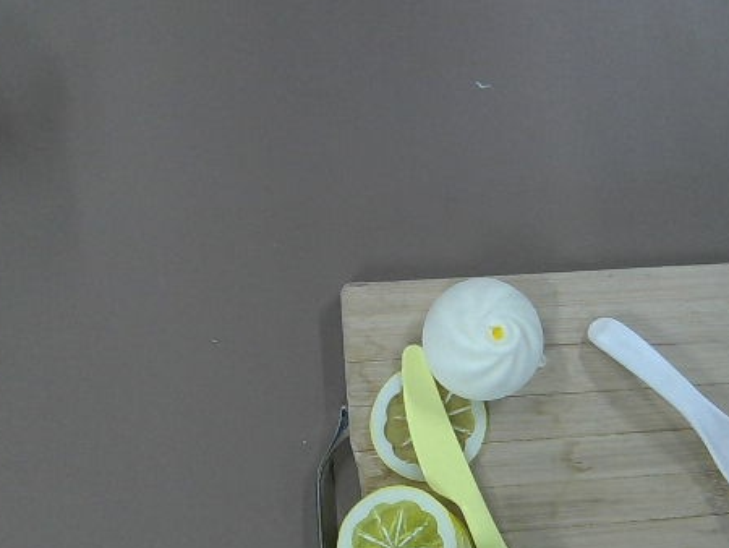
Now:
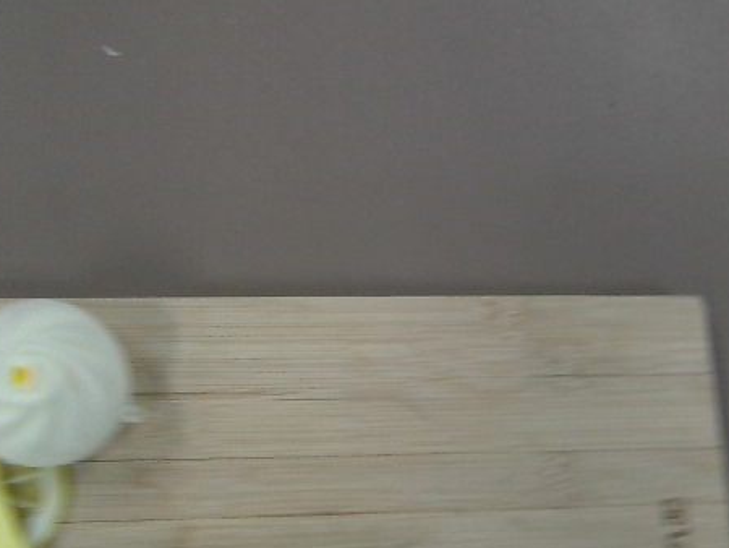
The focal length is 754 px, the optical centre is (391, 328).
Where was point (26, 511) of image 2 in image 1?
[462, 435]
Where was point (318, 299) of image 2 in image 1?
[656, 266]
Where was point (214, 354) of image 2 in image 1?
[583, 311]
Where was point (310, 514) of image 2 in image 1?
[660, 430]
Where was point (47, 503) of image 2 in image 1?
[477, 428]
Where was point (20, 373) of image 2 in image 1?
[497, 331]
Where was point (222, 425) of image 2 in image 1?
[593, 366]
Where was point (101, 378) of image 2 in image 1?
[536, 334]
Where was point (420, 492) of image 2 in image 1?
out of view
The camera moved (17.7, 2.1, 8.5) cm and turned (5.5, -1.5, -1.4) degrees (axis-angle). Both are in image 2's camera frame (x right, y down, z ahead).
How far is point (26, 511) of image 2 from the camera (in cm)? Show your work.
In image 1: (462, 435)
Lens distortion: small
Corrected for the turn = (462, 435) rotated by (-5.5, 1.5, 1.4) degrees = (480, 512)
Disparity in x = 480 - 26 = 454 px
Pixels from centre = 480 - 391 = 89 px
Depth = (focal length * move right - pixels from centre * move ahead) / disparity = (754 * 17.7 - 89 * 8.5) / 454 = (13345.8 - 756.5) / 454 = 12589.3 / 454 = 27.7 cm
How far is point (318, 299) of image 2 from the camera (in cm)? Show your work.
In image 1: (656, 266)
Lens distortion: small
Corrected for the turn = (656, 266) rotated by (-5.5, 1.5, 1.4) degrees = (678, 345)
Disparity in x = 678 - 318 = 360 px
Pixels from centre = 678 - 391 = 287 px
Depth = (focal length * move right - pixels from centre * move ahead) / disparity = (754 * 17.7 - 287 * 8.5) / 360 = (13345.8 - 2439.5) / 360 = 10906.3 / 360 = 30.3 cm
